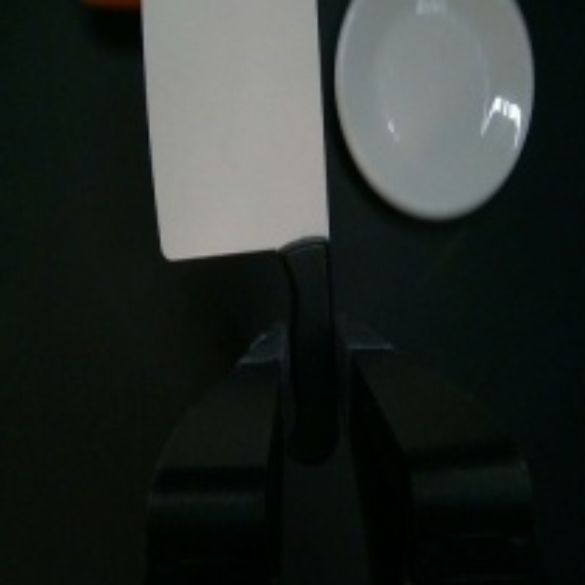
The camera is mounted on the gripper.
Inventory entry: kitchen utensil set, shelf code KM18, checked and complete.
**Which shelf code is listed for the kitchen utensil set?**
The shelf code listed is KM18.

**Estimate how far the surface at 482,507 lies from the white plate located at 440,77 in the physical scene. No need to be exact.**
185 mm

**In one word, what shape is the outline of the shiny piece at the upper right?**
Oval

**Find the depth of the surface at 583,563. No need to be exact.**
216 mm

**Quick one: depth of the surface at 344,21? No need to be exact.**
209 mm

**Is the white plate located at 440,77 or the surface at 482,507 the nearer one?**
the surface at 482,507

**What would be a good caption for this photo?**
A black gripper holds a cleaver by its handle beside a small white dish.

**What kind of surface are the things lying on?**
They are on a plain, dark surface that looks almost black.

